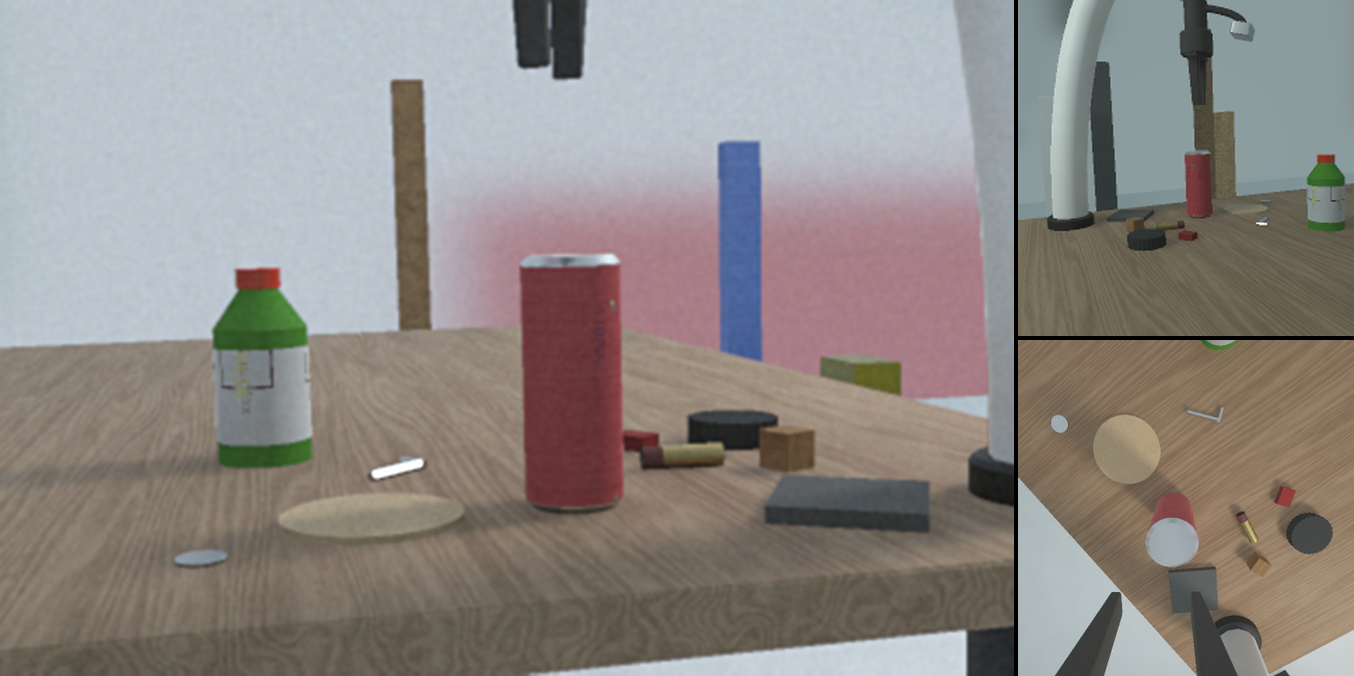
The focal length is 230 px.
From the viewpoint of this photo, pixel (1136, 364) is 30.6cm away.
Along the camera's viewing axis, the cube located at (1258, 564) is 36.1cm out.
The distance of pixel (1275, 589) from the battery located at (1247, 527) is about 13.1cm.
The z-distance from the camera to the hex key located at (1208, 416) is 32.0cm.
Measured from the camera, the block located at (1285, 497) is 34.8cm away.
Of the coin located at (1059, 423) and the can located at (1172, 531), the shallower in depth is the can.
